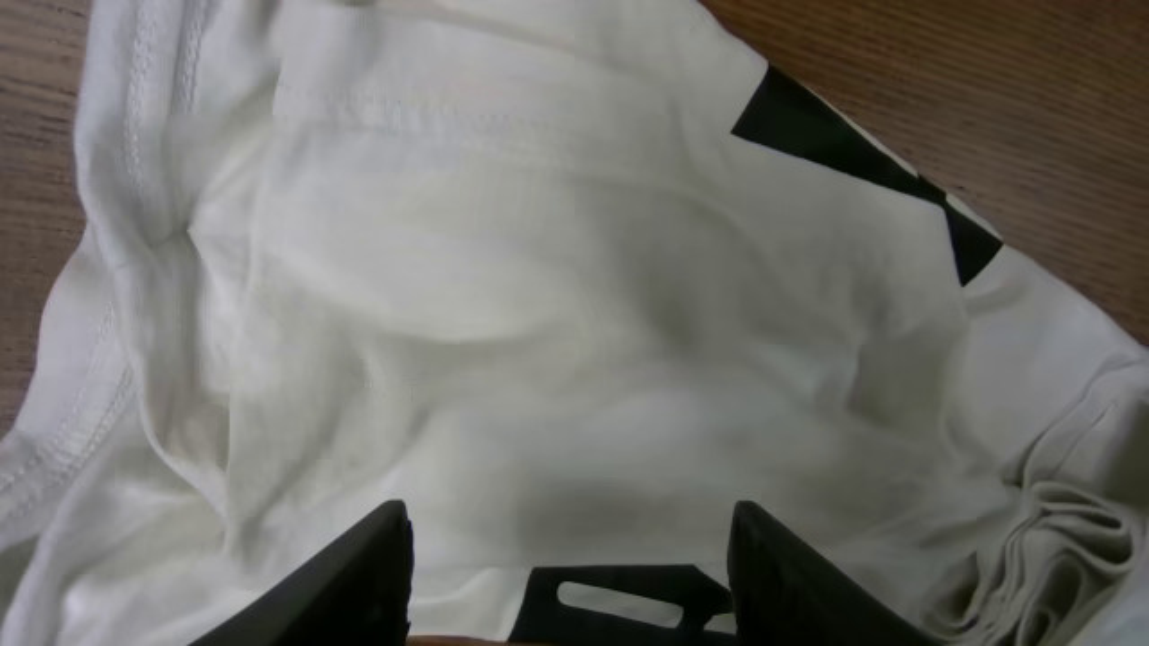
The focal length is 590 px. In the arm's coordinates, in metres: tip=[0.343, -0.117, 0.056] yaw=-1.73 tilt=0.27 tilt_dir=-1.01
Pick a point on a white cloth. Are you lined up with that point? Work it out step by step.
White cloth: pixel (453, 288)
Going straight down, the gripper lands at: (520, 376)
Offset right in the image ≈ -0.017 m
Offset up in the image ≈ 0.027 m
Image right, in the arm's axes = (cos(yaw), sin(yaw)) = (cos(-1.73), sin(-1.73)) = (-0.159, -0.987)
Image up, in the arm's axes = (-sin(yaw), cos(yaw)) = (0.987, -0.159)
Move = offset right · image right + offset up · image up = -0.017 · (-0.159, -0.987) + 0.027 · (0.987, -0.159) = (0.029, 0.012) m
Goal = tip + move = (0.343, -0.117) + (0.029, 0.012) = (0.372, -0.105) m
Distance to move = √(0.029² + 0.012²) = 0.031 m
Lined up (within 0.02 m)? 0.031 ≥ 0.02, so no
